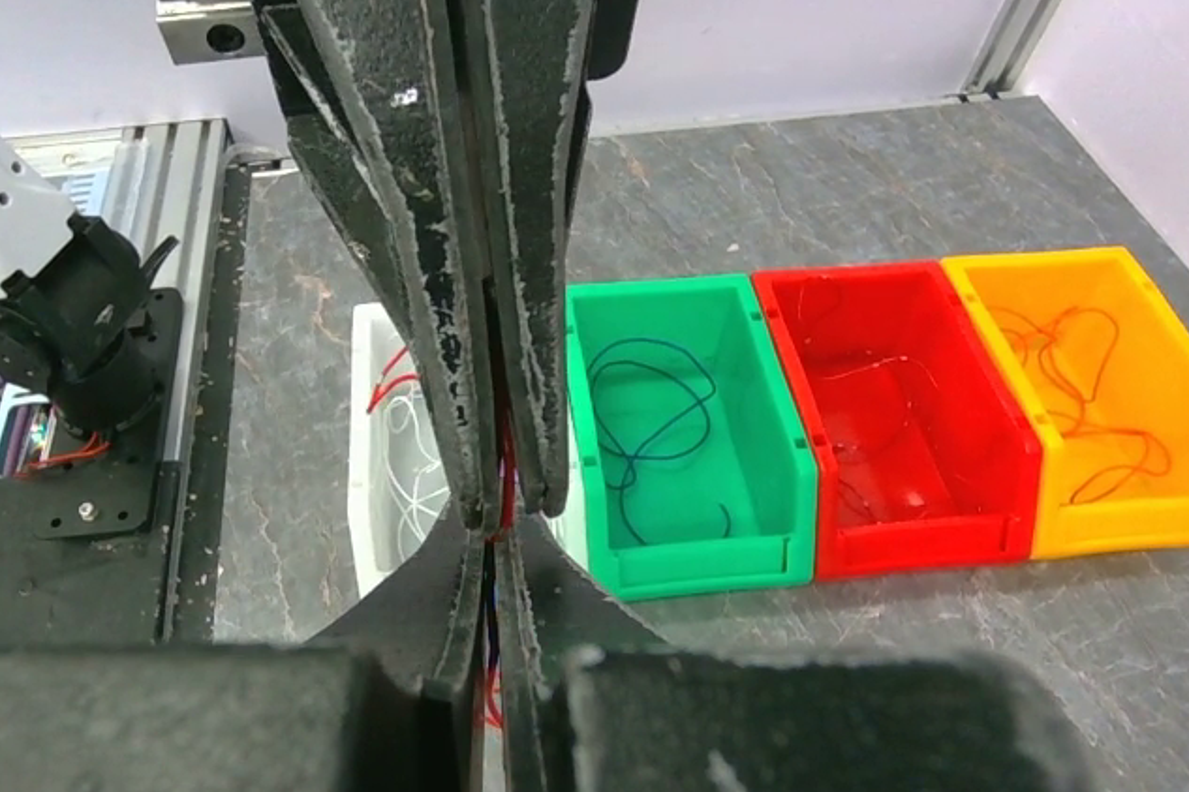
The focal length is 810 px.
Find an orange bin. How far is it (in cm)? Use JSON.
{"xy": [1148, 425], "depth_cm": 48.3}
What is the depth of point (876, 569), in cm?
43.7
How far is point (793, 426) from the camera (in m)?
0.432
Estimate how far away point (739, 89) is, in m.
0.768
